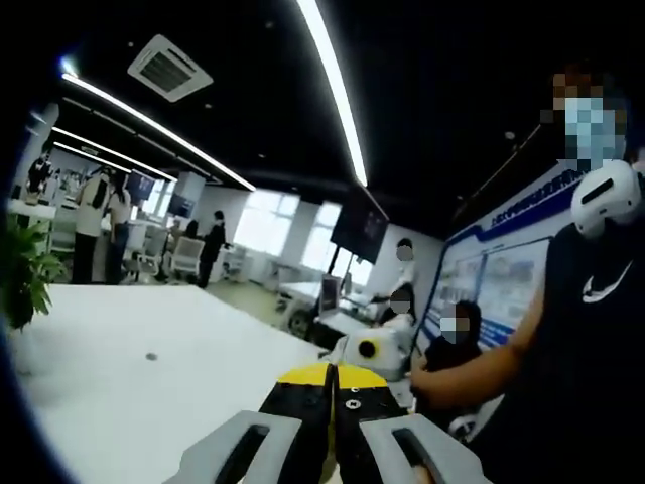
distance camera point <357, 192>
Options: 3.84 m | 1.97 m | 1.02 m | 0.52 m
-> 1.02 m
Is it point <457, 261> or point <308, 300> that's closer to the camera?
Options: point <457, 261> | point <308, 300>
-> point <308, 300>
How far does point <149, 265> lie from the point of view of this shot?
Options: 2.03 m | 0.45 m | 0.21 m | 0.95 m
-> 2.03 m
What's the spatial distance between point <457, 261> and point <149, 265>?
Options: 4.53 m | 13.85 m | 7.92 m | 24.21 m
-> 4.53 m
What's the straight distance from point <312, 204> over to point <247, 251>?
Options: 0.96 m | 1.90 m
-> 1.90 m
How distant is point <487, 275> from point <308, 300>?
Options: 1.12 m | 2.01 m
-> 2.01 m
